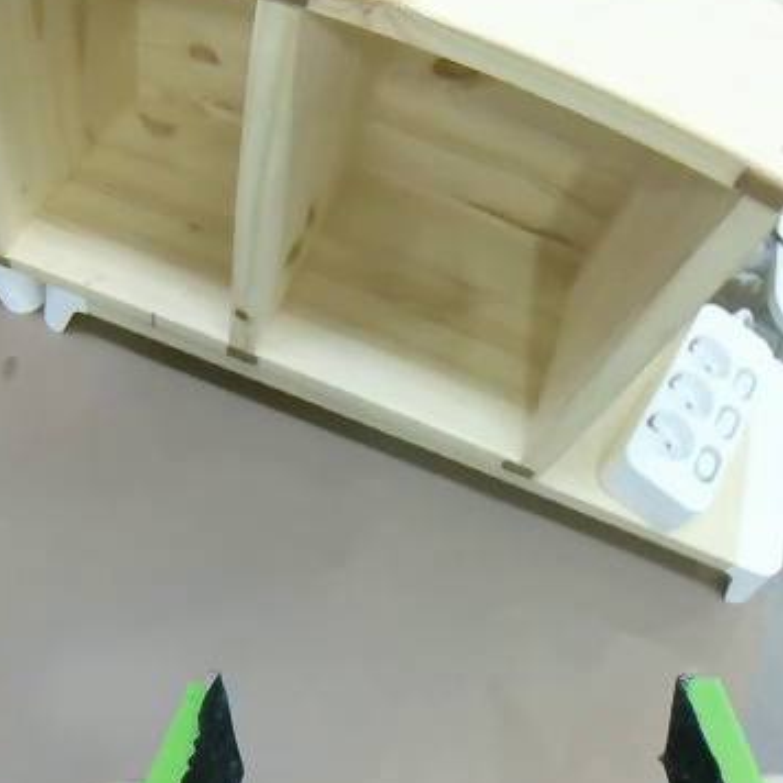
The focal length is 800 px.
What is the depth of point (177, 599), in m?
0.48
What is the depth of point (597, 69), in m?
0.26
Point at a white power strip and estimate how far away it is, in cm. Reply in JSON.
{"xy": [665, 471], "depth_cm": 50.0}
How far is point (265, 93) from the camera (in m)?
0.30
